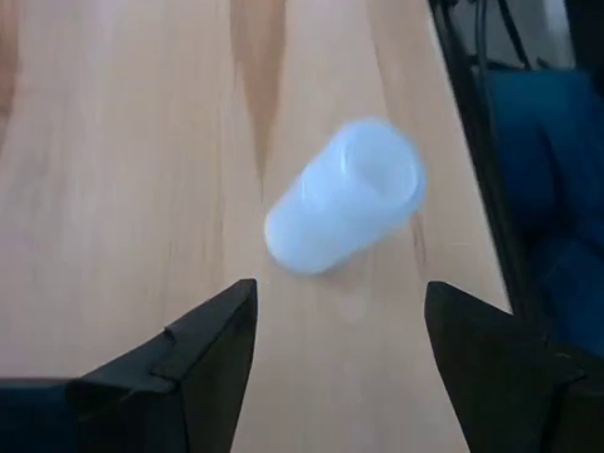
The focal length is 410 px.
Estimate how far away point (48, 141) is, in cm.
14.4
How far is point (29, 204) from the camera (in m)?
0.13
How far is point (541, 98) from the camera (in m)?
0.55
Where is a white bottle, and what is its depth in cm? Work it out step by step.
Position in the image: (345, 199)
Endpoints: (306, 167), (383, 237)
Apparent size = √((383 - 306)² + (237 - 167)²) = 104 px
Physical size ≈ 3.2 cm
Distance from the camera = focal length × physical size / apparent size = 410 × 3.2 / 104 = 12.6 cm
